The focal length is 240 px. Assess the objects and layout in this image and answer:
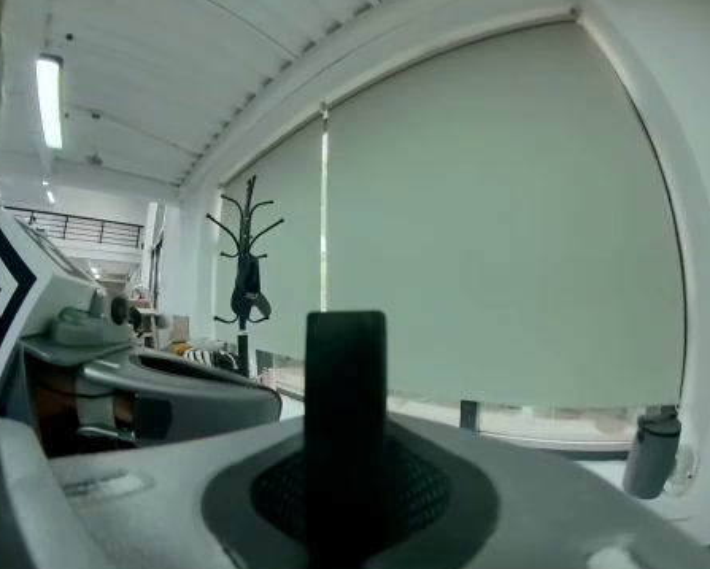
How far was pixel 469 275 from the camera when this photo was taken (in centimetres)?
104.1

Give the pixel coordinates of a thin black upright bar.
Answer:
[345,390]

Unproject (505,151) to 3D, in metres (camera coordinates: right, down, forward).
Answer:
(0.720, -0.639, 0.949)

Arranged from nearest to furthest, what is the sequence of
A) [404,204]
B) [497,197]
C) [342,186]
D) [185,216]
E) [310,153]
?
1. [497,197]
2. [404,204]
3. [342,186]
4. [310,153]
5. [185,216]

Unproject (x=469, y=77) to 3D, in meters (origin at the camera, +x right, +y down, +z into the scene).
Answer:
(0.651, -1.198, 1.043)

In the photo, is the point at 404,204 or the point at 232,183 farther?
the point at 232,183

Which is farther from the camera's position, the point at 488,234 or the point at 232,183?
the point at 232,183

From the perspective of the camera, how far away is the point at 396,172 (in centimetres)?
130.0

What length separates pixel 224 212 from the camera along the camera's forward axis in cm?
264.2

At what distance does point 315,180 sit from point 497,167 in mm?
1242

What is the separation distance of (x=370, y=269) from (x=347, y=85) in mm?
1406

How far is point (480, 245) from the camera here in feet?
3.34

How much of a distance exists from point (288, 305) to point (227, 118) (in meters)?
2.14

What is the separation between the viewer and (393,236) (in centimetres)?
129.2

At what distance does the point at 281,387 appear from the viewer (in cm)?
197.3

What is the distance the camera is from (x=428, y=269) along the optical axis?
3.818 ft

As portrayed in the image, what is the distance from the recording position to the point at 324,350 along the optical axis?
0.08m

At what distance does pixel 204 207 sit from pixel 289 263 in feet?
5.78
